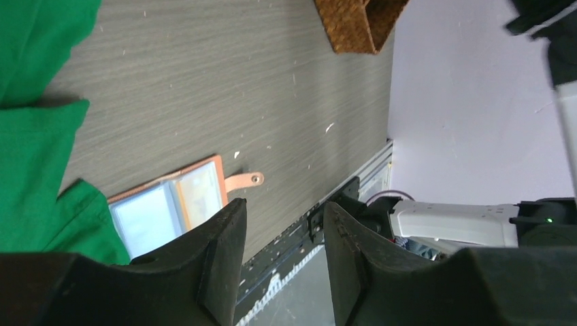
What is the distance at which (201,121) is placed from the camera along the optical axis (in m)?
0.353

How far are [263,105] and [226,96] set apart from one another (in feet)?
0.224

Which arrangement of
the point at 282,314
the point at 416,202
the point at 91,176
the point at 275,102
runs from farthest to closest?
the point at 282,314, the point at 416,202, the point at 275,102, the point at 91,176

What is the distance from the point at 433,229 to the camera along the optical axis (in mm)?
513

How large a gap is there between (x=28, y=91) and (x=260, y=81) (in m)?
0.254

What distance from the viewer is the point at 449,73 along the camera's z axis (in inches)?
26.33

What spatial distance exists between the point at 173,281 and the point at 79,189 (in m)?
0.272

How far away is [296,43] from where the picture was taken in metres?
0.442

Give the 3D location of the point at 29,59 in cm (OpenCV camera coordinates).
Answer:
(-18.4, -7.5, 20.7)

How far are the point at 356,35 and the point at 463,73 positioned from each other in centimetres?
34.2

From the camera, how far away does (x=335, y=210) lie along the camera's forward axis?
4.67 inches

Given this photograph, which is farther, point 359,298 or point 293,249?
point 293,249

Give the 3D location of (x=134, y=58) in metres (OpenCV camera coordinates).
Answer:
(-0.147, -0.102, 0.278)

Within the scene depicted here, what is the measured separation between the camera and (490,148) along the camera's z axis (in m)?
0.684

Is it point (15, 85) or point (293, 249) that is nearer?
point (15, 85)

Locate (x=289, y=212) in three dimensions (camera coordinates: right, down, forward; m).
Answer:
(0.002, 0.090, 0.550)

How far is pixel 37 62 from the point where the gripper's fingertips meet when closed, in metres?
0.212

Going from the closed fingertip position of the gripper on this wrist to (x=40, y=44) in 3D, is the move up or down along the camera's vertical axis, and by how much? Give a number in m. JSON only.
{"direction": "up", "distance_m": 0.105}

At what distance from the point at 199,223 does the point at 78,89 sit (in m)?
0.203

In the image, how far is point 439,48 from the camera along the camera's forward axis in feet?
2.160

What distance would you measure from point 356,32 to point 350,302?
0.452 metres

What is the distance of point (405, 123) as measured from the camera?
791mm

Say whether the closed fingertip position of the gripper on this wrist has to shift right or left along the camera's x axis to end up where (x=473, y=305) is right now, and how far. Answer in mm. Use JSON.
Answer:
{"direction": "right", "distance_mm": 24}

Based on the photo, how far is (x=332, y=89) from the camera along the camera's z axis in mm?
550

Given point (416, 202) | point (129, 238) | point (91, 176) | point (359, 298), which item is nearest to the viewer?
point (359, 298)

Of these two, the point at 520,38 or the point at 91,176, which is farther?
the point at 520,38

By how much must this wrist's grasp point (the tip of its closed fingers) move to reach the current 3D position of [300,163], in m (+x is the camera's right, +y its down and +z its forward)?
(0.024, -0.021, 0.384)
